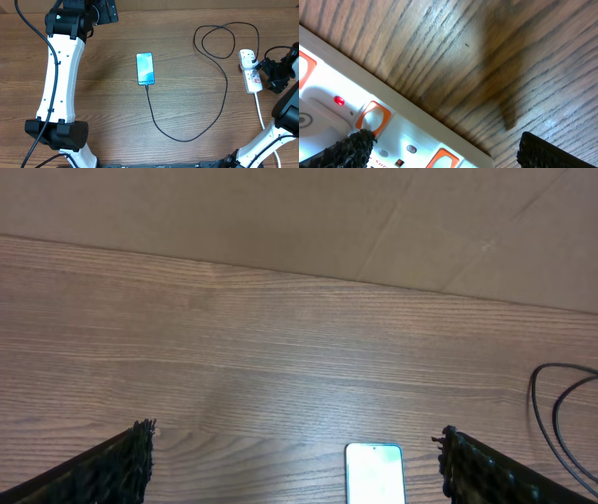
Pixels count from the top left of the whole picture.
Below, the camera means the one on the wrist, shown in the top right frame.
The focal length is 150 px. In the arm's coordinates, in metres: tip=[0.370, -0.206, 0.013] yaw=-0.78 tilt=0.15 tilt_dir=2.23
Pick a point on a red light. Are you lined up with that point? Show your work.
Red light: at (339, 100)
Spot straight below the gripper: (450, 120)
Error right in the picture ≈ -0.066 m
Error up in the picture ≈ 0.023 m
Picture right, in the arm's axes = (cos(yaw), sin(yaw)) = (cos(-0.78), sin(-0.78)) = (0.711, -0.703)
Picture up, in the arm's axes = (-sin(yaw), cos(yaw)) = (0.703, 0.711)
Move = error right * picture right + error up * picture up = -0.066 * (0.711, -0.703) + 0.023 * (0.703, 0.711) = (-0.031, 0.063) m
Target = tip + move = (0.370, -0.206) + (-0.031, 0.063) = (0.339, -0.143) m
Distance to move = sqrt((-0.031)^2 + 0.063^2) = 0.070 m
Lined up (within 0.02 m)? 0.070 >= 0.02, so no
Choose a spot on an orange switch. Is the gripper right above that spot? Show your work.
Orange switch: at (373, 116)
Spot straight below the gripper: (450, 120)
Error right in the picture ≈ -0.045 m
Error up in the picture ≈ 0.013 m
Picture right, in the arm's axes = (cos(yaw), sin(yaw)) = (cos(-0.78), sin(-0.78)) = (0.711, -0.703)
Picture up, in the arm's axes = (-sin(yaw), cos(yaw)) = (0.703, 0.711)
Move = error right * picture right + error up * picture up = -0.045 * (0.711, -0.703) + 0.013 * (0.703, 0.711) = (-0.023, 0.041) m
Target = tip + move = (0.370, -0.206) + (-0.023, 0.041) = (0.347, -0.165) m
Distance to move = sqrt((-0.023)^2 + 0.041^2) = 0.047 m
Lined up (within 0.02 m)? 0.047 >= 0.02, so no
